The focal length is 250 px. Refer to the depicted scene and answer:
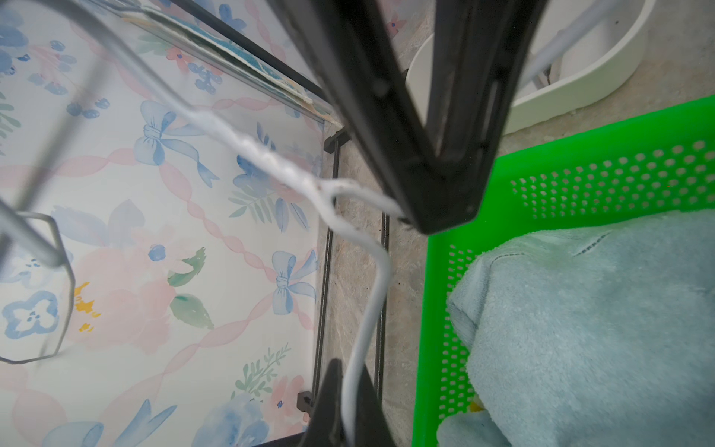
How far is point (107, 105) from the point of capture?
1.639 feet

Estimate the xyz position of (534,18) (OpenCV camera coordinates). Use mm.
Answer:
(32, -35, 44)

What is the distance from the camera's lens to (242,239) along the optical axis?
579 mm

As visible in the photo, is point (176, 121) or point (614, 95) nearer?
point (614, 95)

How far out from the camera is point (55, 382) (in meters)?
0.37

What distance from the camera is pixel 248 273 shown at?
56.5 centimetres

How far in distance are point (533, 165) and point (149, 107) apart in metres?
0.70

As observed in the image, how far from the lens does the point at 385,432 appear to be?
6.1 centimetres

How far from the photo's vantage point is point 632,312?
0.439 feet

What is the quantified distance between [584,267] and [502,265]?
46 mm

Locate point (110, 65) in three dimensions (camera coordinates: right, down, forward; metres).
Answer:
(-0.504, -0.317, 0.520)

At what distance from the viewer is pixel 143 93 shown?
0.54 m

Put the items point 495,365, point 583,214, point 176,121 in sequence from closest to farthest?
point 495,365 < point 583,214 < point 176,121

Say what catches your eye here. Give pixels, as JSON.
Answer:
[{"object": "white hanger", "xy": [370, 309]}]

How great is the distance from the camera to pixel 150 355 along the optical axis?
0.43 m

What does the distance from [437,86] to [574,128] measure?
0.941ft

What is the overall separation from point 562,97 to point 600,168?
0.10m
